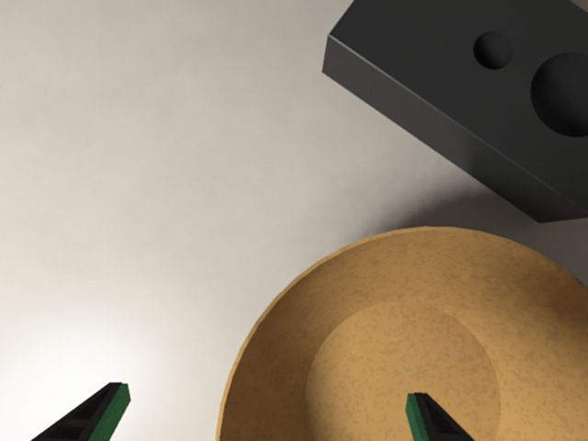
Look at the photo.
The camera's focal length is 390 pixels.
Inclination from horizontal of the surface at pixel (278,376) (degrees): 51
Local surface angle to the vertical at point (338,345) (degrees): 90
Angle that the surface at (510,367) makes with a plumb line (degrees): 44
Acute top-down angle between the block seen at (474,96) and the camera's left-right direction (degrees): 36
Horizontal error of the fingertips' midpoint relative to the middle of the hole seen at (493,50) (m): 0.161
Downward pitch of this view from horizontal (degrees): 85
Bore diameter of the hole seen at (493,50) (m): 0.018
